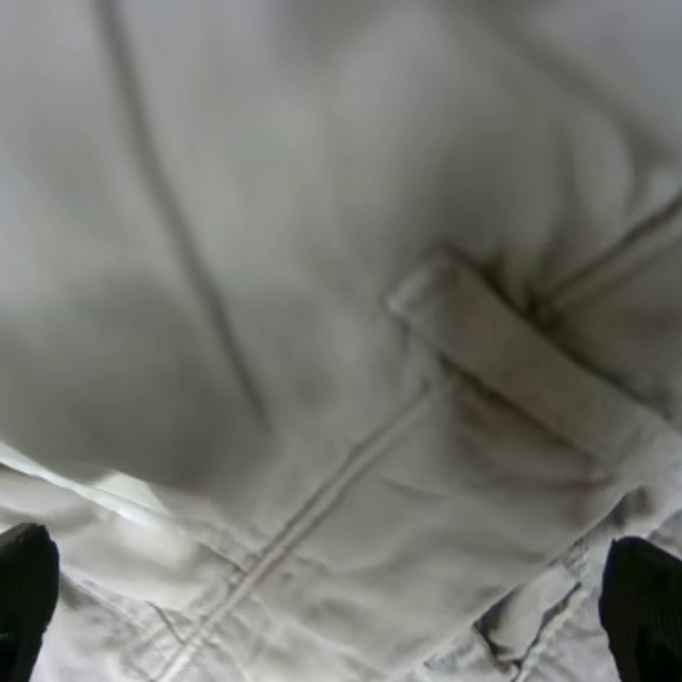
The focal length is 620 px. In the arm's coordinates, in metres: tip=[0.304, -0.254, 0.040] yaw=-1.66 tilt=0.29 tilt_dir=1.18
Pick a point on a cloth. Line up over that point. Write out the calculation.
Cloth: pixel (338, 296)
Spot straight below the gripper: (371, 458)
Offset right in the image ~ -0.008 m
Offset up in the image ~ 0.033 m
Image right, in the arm's axes = (cos(yaw), sin(yaw)) = (cos(-1.66), sin(-1.66)) = (-0.089, -0.996)
Image up, in the arm's axes = (-sin(yaw), cos(yaw)) = (0.996, -0.089)
Move = offset right * image right + offset up * image up = -0.008 * (-0.089, -0.996) + 0.033 * (0.996, -0.089) = (0.034, 0.005) m
Target = tip + move = (0.304, -0.254) + (0.034, 0.005) = (0.338, -0.249) m
Distance to move = sqrt(0.034**2 + 0.005**2) = 0.034 m
Lined up to begin with (within 0.02 m)? 0.034 >= 0.02, so no
